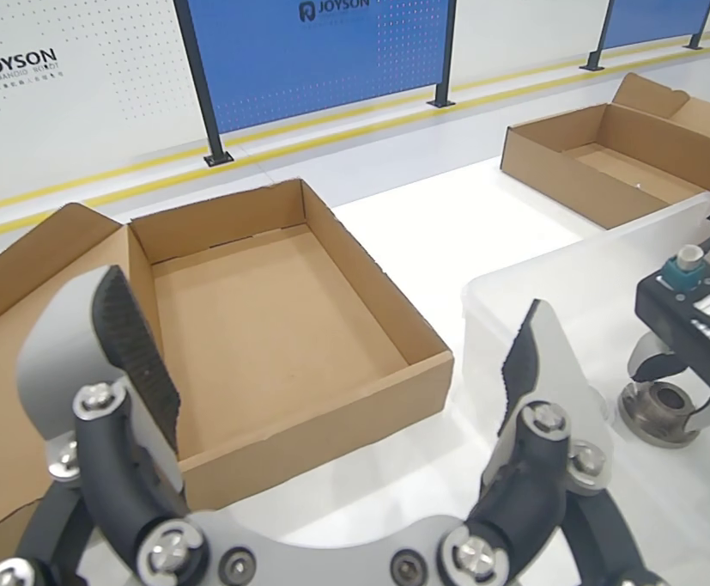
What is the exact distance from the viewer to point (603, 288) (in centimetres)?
40.4

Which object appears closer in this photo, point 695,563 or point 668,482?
point 695,563

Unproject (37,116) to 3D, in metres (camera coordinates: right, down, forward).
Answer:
(-1.308, -0.731, 1.507)

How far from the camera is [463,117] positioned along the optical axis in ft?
7.504

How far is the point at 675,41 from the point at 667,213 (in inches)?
162.34

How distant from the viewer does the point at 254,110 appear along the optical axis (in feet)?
6.463

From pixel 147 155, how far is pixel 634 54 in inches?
137.37

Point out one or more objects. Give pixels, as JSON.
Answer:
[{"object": "clear bin", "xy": [517, 284]}]

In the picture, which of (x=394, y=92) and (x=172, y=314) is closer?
(x=172, y=314)

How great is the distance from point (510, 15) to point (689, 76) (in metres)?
1.433

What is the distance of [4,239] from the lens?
152.8 cm

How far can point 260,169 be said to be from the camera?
6.341ft

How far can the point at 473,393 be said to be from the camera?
346mm

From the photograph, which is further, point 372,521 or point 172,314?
point 172,314

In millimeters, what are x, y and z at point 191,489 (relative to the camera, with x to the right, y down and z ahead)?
(-106, 128, 258)

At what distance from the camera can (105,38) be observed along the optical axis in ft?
4.863

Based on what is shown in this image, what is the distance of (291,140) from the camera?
212.5 centimetres

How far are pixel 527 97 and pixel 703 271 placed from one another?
8.912 ft
